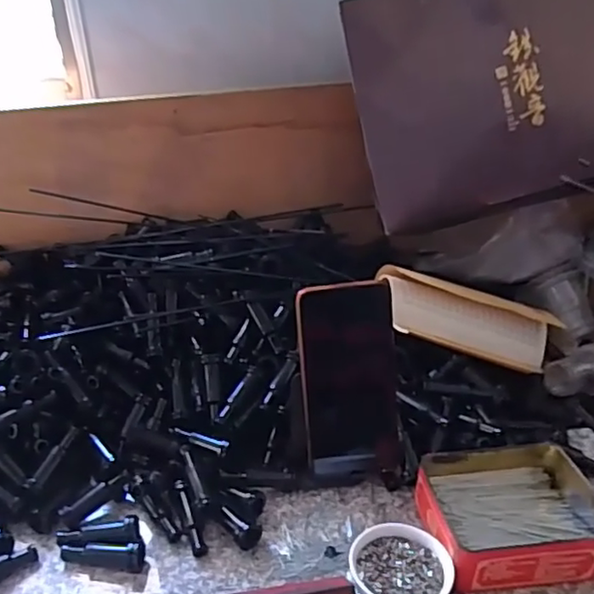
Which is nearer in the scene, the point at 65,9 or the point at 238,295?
the point at 238,295

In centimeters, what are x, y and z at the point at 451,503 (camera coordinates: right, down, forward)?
(12.7, 17.2, 50.9)

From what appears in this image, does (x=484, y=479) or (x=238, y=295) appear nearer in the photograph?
(x=484, y=479)

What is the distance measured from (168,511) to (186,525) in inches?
0.79

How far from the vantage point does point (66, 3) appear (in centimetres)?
67.1

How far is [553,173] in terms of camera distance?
604mm

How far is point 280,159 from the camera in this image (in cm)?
71.1

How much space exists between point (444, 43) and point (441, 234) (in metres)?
0.234

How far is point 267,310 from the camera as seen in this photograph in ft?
2.000

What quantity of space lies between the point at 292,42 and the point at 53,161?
0.311 metres

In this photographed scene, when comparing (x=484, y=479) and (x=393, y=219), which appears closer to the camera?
(x=484, y=479)

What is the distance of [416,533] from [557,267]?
0.389m

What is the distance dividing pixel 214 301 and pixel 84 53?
32.9cm

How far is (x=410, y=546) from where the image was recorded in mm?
466

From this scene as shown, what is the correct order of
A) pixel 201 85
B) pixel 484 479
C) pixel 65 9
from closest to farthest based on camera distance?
pixel 484 479 → pixel 65 9 → pixel 201 85

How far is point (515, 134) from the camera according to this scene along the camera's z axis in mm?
604

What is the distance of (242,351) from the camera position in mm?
593

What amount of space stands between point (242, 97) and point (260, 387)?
32.1 centimetres

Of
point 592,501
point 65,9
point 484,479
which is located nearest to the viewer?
point 592,501

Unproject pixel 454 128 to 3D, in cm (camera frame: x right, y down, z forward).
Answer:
(14.4, -15.5, 61.1)

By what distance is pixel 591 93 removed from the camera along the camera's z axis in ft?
1.979

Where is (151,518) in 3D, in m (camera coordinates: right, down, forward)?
(-0.123, 0.187, 0.493)

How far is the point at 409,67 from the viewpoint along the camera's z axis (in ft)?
1.977
